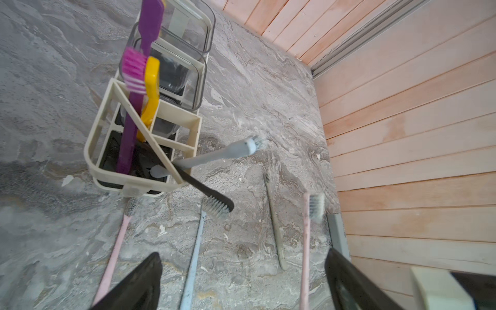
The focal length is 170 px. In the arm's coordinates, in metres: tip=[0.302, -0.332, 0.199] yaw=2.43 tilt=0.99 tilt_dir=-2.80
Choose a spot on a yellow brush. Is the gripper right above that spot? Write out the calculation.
Yellow brush: pixel (151, 77)
Where the gripper would land: (161, 238)
Error right in the picture: about -0.060 m
Error up in the picture: about 0.077 m
Picture right, in the arm's axes = (cos(yaw), sin(yaw)) = (cos(2.43), sin(2.43)) = (-0.757, 0.653)
Picture up, in the arm's axes = (-sin(yaw), cos(yaw)) = (-0.653, -0.757)
Move = error right * picture right + error up * picture up = -0.060 * (-0.757, 0.653) + 0.077 * (-0.653, -0.757) = (-0.005, -0.097) m
Target = tip + move = (0.302, -0.332) + (-0.005, -0.097) = (0.297, -0.429) m
Distance to move = sqrt((-0.005)^2 + (-0.097)^2) = 0.097 m
Lined up (within 0.02 m)? 0.097 >= 0.02, so no
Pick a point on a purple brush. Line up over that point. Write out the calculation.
Purple brush: pixel (130, 134)
Where the gripper would land: (161, 238)
Error right in the picture: about -0.060 m
Error up in the picture: about 0.093 m
Picture right, in the arm's axes = (cos(yaw), sin(yaw)) = (cos(2.43), sin(2.43)) = (-0.757, 0.653)
Picture up, in the arm's axes = (-sin(yaw), cos(yaw)) = (-0.653, -0.757)
Move = error right * picture right + error up * picture up = -0.060 * (-0.757, 0.653) + 0.093 * (-0.653, -0.757) = (-0.015, -0.110) m
Target = tip + move = (0.302, -0.332) + (-0.015, -0.110) = (0.287, -0.442) m
Distance to move = sqrt((-0.015)^2 + (-0.110)^2) = 0.111 m
Lined up before moving (within 0.02 m)? 0.111 >= 0.02, so no
